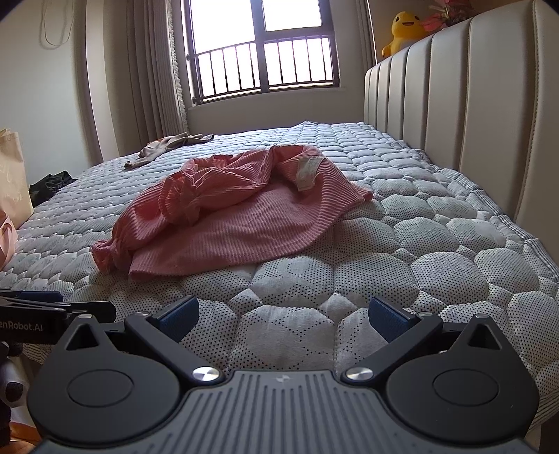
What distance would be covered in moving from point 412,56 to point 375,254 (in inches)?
26.27

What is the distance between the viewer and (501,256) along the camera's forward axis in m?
0.190

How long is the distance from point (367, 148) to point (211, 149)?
0.616 m

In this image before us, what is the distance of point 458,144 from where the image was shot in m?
0.387

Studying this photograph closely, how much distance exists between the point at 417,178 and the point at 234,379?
1.462 ft

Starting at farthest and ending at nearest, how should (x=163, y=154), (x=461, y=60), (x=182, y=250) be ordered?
1. (x=163, y=154)
2. (x=461, y=60)
3. (x=182, y=250)

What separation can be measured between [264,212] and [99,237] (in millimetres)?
282

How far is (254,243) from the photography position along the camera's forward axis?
0.254m

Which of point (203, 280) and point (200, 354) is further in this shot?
point (203, 280)

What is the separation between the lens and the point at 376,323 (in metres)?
0.116

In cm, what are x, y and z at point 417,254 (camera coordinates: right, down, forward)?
(13.4, 2.6, 22.7)

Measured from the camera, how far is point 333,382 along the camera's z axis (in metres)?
0.051

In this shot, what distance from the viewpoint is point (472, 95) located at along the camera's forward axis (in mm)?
308

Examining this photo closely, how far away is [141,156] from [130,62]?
1.634m

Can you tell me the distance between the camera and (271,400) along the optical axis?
0.047 metres

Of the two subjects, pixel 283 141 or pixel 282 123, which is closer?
pixel 283 141

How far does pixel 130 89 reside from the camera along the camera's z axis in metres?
2.001

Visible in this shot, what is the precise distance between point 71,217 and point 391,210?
0.691 m

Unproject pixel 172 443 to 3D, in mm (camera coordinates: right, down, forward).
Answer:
(-20, 39, 32)

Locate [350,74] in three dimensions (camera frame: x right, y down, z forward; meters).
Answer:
(0.597, -1.309, 1.900)

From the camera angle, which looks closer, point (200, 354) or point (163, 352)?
point (163, 352)

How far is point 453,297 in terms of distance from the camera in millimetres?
167

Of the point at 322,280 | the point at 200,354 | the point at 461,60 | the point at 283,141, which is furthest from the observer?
the point at 283,141
